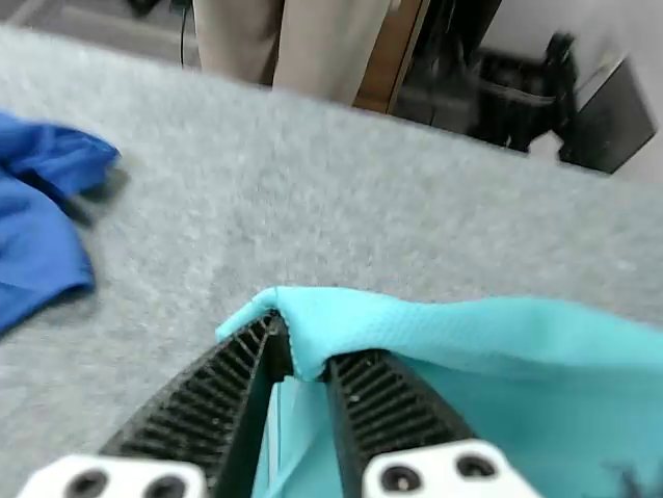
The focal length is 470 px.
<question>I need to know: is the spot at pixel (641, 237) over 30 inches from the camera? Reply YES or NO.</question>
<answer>NO</answer>
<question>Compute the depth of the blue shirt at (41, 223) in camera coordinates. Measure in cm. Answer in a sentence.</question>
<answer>The blue shirt at (41, 223) has a depth from the camera of 36.4 centimeters.</answer>
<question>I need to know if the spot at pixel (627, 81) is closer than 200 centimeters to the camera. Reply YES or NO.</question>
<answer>YES</answer>
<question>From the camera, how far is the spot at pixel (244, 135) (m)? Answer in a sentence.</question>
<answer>The depth of the spot at pixel (244, 135) is 0.457 meters.</answer>
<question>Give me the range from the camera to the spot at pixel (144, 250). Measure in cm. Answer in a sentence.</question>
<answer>The camera sees the spot at pixel (144, 250) at a depth of 37.7 centimeters.</answer>
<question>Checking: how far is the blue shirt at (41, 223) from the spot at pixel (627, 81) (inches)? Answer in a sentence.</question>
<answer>A string stretched from the blue shirt at (41, 223) to the spot at pixel (627, 81) would measure 38.5 inches.</answer>
